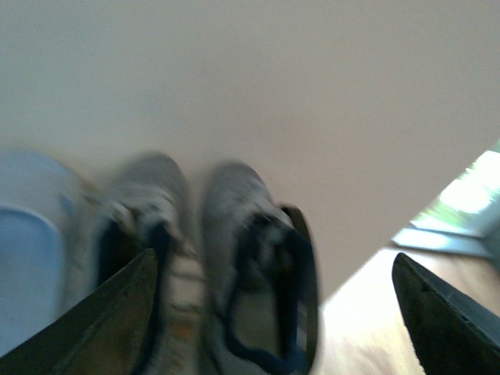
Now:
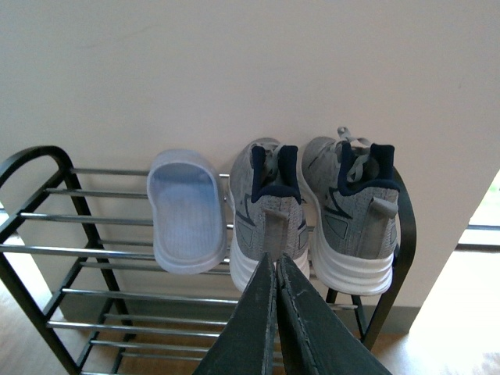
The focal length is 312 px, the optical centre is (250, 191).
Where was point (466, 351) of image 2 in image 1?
[349, 343]
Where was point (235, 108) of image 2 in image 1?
[116, 104]
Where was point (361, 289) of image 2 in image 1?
out of view
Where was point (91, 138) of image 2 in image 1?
out of view
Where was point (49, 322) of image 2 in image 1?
out of view
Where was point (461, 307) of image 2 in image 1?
[356, 299]
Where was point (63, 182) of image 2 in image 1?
out of view
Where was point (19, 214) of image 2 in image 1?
out of view
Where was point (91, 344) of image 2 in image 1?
out of view
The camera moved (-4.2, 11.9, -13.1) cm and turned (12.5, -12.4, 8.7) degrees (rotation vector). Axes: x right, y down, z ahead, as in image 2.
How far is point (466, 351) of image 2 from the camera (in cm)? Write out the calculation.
In image 1: (349, 343)
Lens distortion: small
Corrected for the turn = (349, 343) rotated by (-12.5, 12.4, -8.7) degrees = (489, 437)
Parallax in y = 437 - 351 = 86 px
Pixels from centre = 437 - 191 = 246 px
Depth = (focal length · move down - pixels from centre · move ahead) / parallax = (312 · 11.9 - 246 · (-13.1)) / 86 = (3712.8 - (-3222.6)) / 86 = 6935.4 / 86 = 80.6 cm
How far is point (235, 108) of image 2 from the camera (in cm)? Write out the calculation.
In image 1: (116, 104)
Lens distortion: small
Corrected for the turn = (116, 104) rotated by (-12.5, 12.4, -8.7) degrees = (187, 192)
Parallax in y = 192 - 108 = 84 px
Pixels from centre = 192 - 191 = 1 px
Depth = (focal length · move down - pixels from centre · move ahead) / parallax = (312 · 11.9 - 1 · (-13.1)) / 84 = (3712.8 - (-13.1)) / 84 = 3725.9 / 84 = 44.4 cm
